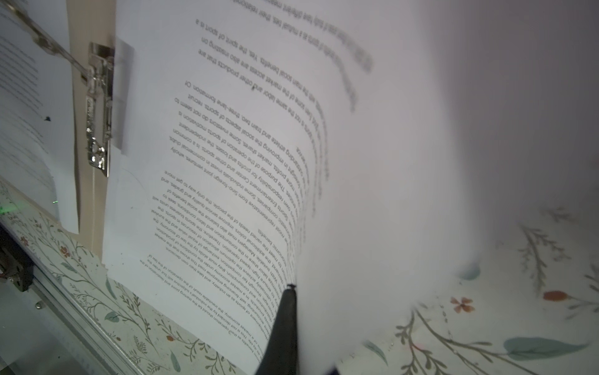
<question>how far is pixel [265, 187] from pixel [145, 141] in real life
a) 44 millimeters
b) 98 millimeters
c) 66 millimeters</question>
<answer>b) 98 millimeters</answer>
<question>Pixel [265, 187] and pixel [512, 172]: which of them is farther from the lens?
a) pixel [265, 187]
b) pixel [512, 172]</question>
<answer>a) pixel [265, 187]</answer>
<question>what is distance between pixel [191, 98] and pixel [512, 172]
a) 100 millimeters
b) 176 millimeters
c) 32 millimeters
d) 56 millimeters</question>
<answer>b) 176 millimeters</answer>
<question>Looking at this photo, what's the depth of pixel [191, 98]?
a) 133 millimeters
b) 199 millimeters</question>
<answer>a) 133 millimeters</answer>
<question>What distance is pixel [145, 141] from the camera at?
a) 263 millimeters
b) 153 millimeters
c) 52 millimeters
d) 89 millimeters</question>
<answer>b) 153 millimeters</answer>
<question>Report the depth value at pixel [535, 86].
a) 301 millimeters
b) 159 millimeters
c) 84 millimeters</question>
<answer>c) 84 millimeters</answer>
